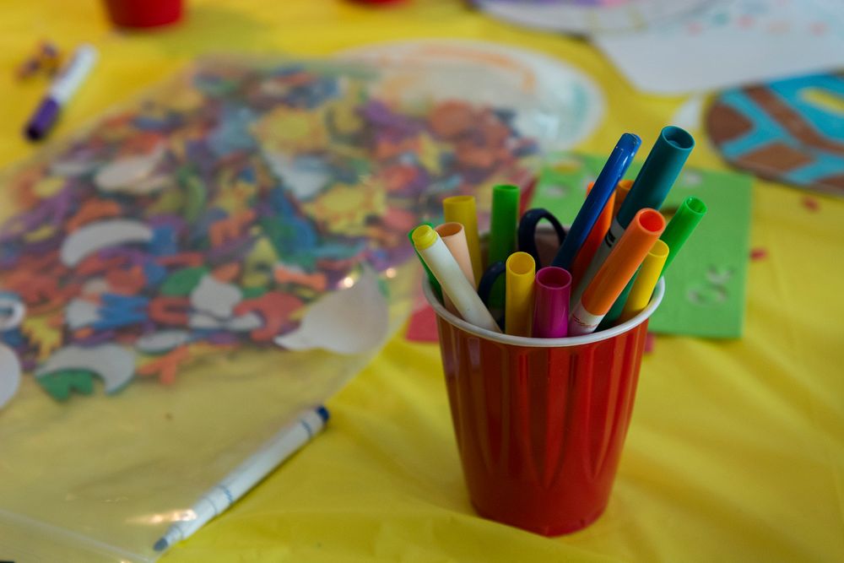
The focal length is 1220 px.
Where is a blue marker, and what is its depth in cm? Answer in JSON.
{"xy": [644, 192], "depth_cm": 55.1}
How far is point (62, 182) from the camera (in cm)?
95.8
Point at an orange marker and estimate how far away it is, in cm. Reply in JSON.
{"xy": [616, 272], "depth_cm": 53.7}
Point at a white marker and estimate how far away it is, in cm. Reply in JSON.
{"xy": [246, 476], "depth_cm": 66.1}
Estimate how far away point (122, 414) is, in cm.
72.0
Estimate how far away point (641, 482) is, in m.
0.662
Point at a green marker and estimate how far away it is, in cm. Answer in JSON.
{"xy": [502, 233], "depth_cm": 59.5}
